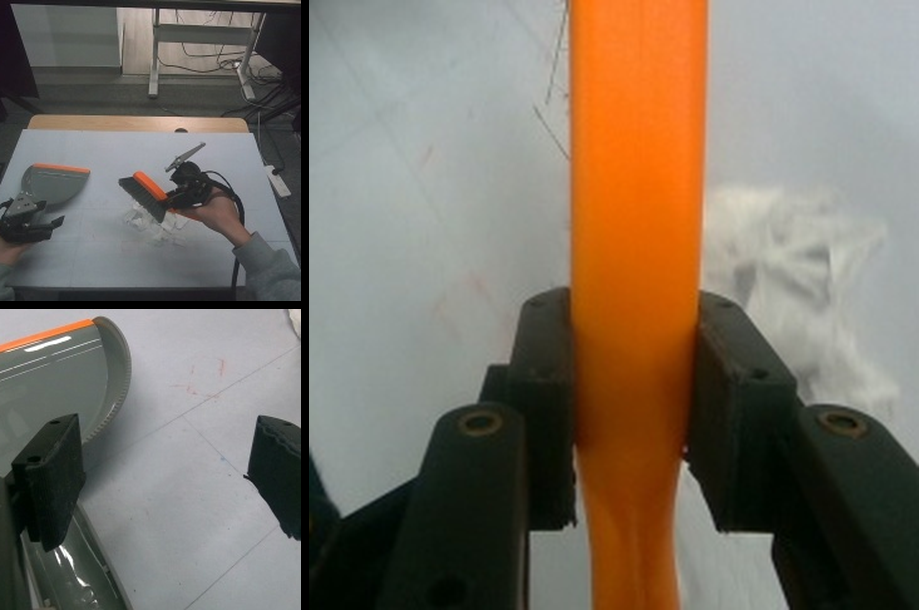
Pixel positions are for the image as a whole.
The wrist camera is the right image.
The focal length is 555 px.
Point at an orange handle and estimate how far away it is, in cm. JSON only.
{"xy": [638, 191], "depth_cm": 8.4}
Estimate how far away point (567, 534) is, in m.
0.223
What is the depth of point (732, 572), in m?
0.207
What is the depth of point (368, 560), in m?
0.064
